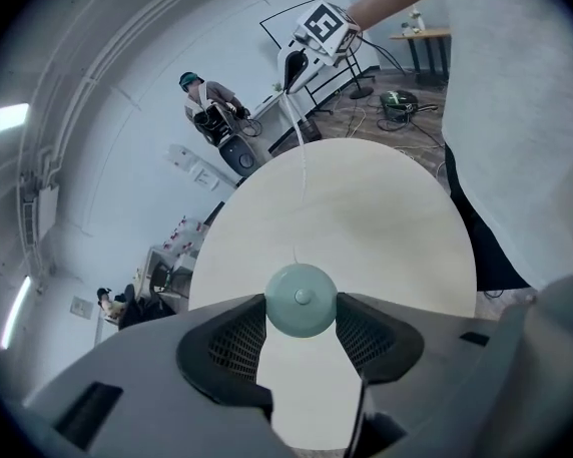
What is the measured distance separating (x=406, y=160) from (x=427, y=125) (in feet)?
5.239

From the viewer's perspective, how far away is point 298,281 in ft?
0.319

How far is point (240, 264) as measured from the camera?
522mm

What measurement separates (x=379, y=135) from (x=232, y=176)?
2358 mm

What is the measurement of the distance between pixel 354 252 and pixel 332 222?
0.095 m

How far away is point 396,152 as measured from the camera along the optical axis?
1.062 ft

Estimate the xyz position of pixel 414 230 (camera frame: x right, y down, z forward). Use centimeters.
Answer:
(25.3, 0.5, 24.3)

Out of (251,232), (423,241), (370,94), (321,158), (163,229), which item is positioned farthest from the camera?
(163,229)

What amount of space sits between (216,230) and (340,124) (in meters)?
2.146

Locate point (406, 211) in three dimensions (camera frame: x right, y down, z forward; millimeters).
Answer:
(253, -34, 265)

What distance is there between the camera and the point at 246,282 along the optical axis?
1.539 ft

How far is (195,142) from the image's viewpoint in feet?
6.560

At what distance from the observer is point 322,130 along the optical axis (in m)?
2.006

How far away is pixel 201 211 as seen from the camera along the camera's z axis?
106.46 inches

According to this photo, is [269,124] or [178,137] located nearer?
[178,137]

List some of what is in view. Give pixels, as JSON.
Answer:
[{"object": "shirt", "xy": [510, 118]}, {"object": "mint-green round tape measure", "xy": [302, 301]}]

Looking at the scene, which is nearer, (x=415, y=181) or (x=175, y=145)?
(x=415, y=181)

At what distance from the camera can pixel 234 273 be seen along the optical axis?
524 millimetres
